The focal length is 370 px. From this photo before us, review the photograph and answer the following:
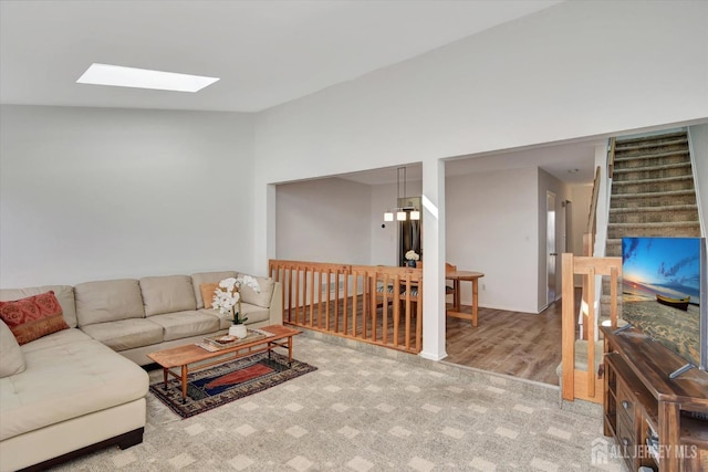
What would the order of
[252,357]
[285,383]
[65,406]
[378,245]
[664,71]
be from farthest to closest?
[378,245] > [252,357] > [285,383] > [664,71] > [65,406]

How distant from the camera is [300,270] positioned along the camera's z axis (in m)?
5.30

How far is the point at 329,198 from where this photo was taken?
7.35m

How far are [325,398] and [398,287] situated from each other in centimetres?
150

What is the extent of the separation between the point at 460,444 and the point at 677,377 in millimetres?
1321

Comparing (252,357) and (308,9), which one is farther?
(252,357)

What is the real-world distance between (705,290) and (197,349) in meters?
3.37

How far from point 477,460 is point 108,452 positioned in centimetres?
232

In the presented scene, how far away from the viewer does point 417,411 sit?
2.91 metres

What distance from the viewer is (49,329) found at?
134 inches

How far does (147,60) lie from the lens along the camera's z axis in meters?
3.29

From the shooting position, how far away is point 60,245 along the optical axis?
416 centimetres

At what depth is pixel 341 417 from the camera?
9.23 ft

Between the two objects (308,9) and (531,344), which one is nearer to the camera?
(308,9)

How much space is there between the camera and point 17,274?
3904 mm

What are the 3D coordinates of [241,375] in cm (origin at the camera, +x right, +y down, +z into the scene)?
(-109, 136, 364)

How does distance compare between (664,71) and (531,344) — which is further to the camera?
(531,344)

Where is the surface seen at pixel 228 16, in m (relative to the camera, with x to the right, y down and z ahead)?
(-0.93, -1.62, 2.76)

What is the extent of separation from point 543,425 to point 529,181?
4511 mm

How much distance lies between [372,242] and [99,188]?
5296mm

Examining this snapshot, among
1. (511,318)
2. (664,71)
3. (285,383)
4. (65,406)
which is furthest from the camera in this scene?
(511,318)

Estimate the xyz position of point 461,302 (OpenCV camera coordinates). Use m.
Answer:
(2.02, 1.25, 7.02)

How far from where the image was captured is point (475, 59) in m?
3.57
